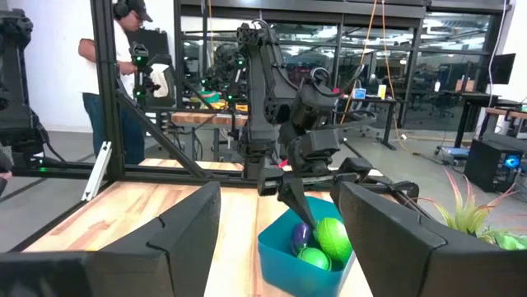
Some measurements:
Estimate the sideways and vertical offset of the small blue-teal plastic tupperware from the gripper's line of sight.
0.03 m right, then 0.23 m down
Looking down the gripper's axis, how far ahead of the tips is the small blue-teal plastic tupperware?
0.17 m
